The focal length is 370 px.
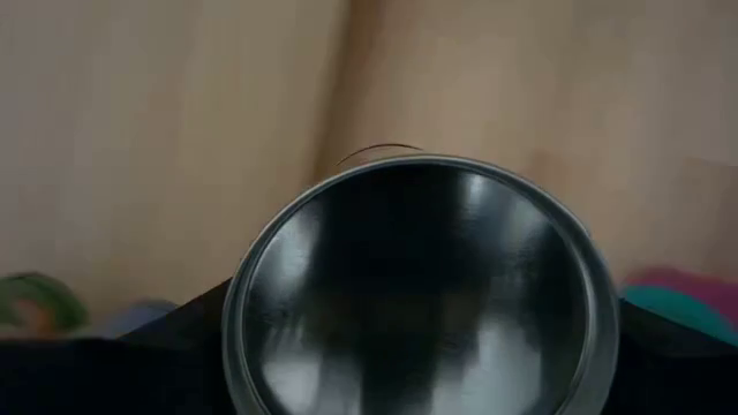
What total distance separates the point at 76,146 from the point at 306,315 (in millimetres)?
198

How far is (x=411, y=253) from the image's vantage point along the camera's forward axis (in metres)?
0.075

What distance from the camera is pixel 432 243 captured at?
0.075 m

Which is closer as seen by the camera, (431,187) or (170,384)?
(170,384)

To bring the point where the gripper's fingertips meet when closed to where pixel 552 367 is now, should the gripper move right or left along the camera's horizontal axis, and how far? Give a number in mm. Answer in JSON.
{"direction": "right", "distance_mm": 25}

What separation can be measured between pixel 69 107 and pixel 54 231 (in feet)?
0.219

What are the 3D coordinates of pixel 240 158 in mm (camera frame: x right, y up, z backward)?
(-67, 27, -191)

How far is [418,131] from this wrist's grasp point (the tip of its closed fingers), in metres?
0.140

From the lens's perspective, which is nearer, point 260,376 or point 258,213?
point 260,376

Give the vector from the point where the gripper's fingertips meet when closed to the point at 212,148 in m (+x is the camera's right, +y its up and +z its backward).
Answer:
(-0.092, 0.052, -0.082)

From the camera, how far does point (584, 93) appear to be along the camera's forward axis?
0.229 m

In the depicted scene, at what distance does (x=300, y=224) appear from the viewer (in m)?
0.075

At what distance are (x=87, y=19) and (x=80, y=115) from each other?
0.163 feet

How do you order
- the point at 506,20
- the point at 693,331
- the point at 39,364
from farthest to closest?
the point at 506,20, the point at 693,331, the point at 39,364

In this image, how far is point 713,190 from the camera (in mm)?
230

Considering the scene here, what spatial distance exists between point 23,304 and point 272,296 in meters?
0.180

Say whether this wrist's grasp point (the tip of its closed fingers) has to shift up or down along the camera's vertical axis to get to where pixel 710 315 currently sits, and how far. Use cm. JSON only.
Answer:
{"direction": "down", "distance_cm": 4.4}

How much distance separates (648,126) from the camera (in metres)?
0.229

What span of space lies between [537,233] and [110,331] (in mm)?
214

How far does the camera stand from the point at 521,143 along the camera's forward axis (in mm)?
231

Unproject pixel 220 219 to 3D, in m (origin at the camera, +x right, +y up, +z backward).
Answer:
(-0.078, -0.004, -0.192)

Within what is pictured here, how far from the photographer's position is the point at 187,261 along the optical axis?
193 mm

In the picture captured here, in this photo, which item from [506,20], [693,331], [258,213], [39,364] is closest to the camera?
[39,364]

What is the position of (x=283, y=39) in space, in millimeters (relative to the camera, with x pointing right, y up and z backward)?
(-45, 87, -189)

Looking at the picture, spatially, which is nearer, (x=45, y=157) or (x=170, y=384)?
(x=170, y=384)

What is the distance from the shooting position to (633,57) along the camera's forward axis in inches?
8.97
